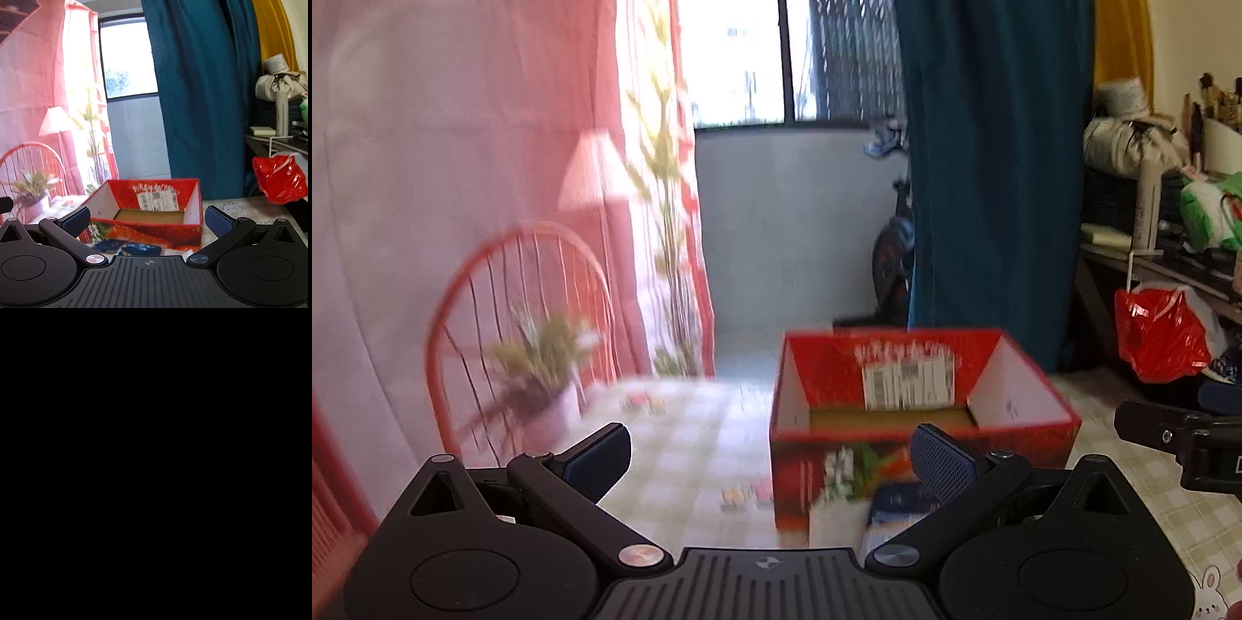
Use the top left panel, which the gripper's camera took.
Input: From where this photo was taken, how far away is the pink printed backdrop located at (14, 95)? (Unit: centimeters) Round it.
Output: About 49 cm
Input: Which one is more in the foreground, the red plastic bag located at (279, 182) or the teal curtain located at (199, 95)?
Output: The red plastic bag
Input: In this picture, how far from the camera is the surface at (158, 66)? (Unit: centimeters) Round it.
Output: About 57 cm
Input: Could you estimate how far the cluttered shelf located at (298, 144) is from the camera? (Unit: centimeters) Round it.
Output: About 38 cm
